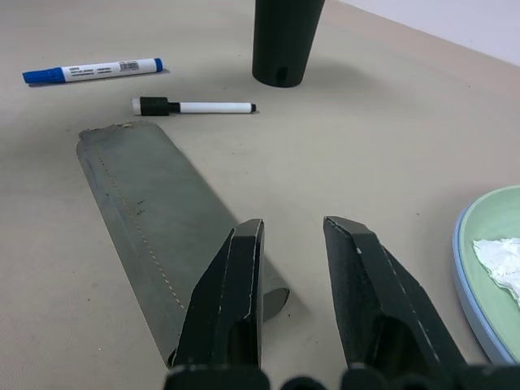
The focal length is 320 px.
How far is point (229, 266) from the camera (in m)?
0.072
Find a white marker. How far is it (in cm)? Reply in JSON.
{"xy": [143, 106], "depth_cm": 26.4}
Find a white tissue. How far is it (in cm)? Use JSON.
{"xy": [499, 256], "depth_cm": 16.7}
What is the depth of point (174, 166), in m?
0.199
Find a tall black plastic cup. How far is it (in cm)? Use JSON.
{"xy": [286, 23], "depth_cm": 30.2}
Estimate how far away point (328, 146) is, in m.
0.259
